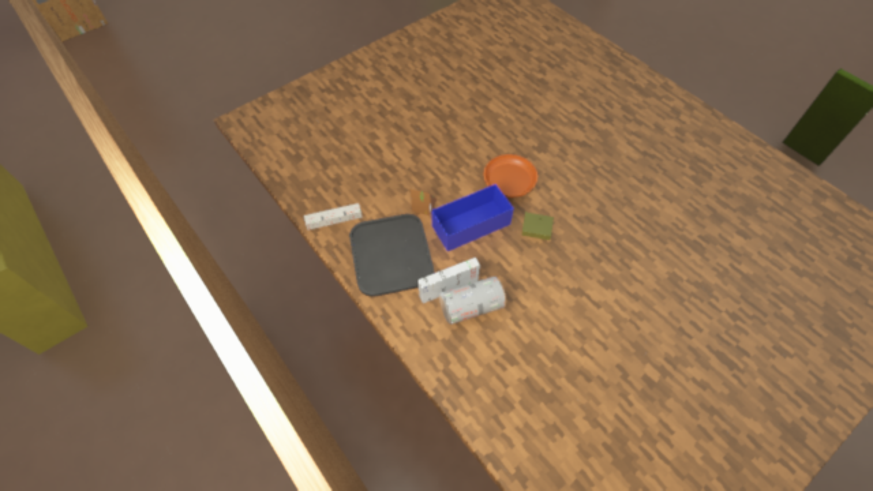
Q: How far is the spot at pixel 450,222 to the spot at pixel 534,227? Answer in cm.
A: Approximately 18.7 centimetres
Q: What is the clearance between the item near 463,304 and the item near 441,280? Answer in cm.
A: Approximately 1.1 centimetres
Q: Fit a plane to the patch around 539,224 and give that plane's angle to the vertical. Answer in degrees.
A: Approximately 90°
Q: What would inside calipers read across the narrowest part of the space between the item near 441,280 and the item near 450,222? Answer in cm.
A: Approximately 7.5 centimetres
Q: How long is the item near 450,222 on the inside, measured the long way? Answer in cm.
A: Approximately 15.8 centimetres
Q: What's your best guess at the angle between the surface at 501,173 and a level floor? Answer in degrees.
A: Approximately 1°
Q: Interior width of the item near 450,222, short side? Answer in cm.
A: Approximately 7.5 centimetres
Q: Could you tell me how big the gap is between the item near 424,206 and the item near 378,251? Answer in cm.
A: Approximately 1.5 centimetres
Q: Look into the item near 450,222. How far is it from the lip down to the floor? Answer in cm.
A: Approximately 5.9 centimetres
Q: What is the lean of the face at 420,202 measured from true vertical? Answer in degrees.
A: Approximately 0°
